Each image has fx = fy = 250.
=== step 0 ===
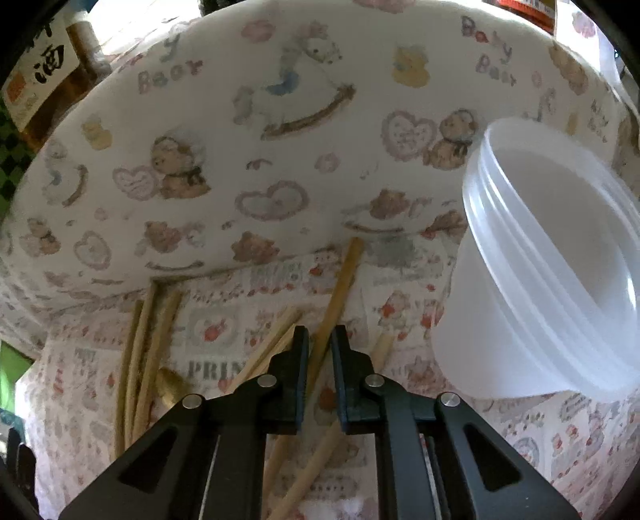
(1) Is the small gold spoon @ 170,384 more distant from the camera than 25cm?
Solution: No.
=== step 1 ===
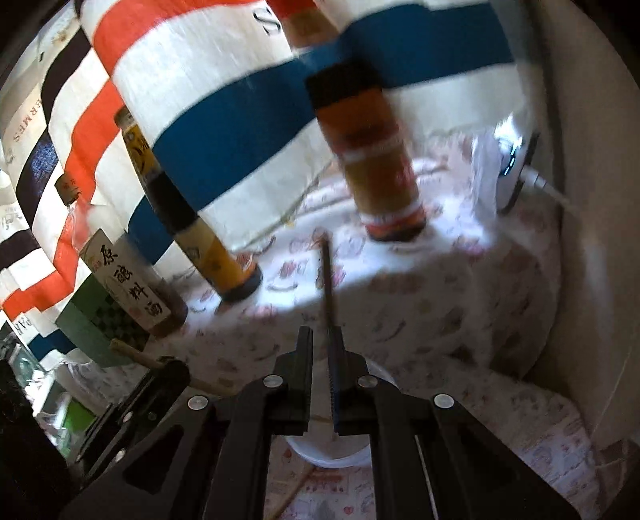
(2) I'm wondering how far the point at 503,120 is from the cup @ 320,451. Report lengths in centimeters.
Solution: They're about 30.8cm apart.
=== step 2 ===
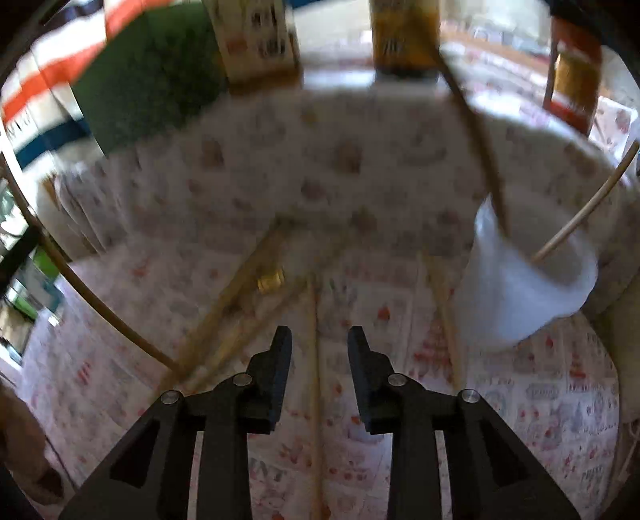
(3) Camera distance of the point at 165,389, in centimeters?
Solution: I'd say 16.7cm.
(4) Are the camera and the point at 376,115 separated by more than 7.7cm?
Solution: Yes.
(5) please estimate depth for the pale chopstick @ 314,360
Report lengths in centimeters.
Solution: It's about 17.8cm away.
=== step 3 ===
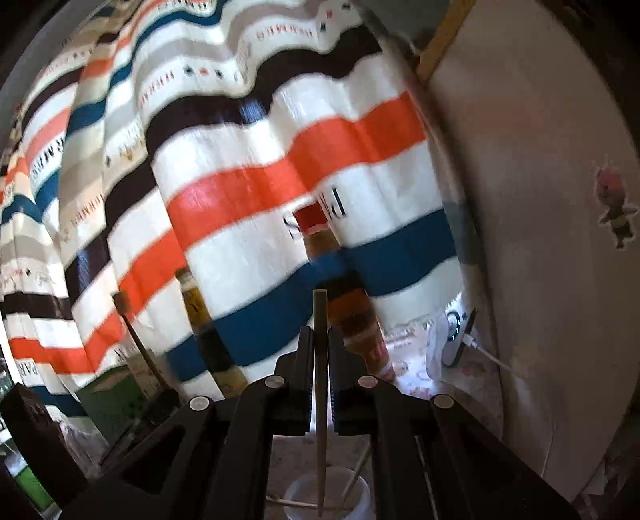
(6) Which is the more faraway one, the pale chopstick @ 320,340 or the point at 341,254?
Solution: The point at 341,254 is further.
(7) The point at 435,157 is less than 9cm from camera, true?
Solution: No.
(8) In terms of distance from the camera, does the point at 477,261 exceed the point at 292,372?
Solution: Yes.
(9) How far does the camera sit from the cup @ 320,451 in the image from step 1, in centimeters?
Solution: It's 14.4cm away.
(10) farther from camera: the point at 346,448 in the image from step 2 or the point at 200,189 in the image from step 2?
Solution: The point at 200,189 in the image from step 2, by depth.
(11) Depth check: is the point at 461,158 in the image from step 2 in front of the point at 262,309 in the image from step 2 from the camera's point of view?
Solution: Yes.
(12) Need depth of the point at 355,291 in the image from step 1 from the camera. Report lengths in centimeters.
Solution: 20.4cm.
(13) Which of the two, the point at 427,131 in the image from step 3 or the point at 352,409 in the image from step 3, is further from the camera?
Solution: The point at 427,131 in the image from step 3 is deeper.
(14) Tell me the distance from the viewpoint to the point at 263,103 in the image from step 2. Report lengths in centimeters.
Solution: The camera is 16.3cm from the point at 263,103 in the image from step 2.
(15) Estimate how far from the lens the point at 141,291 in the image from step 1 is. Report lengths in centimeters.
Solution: Estimated at 23.7cm.
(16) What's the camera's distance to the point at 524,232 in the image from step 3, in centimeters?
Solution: The camera is 14.7cm from the point at 524,232 in the image from step 3.
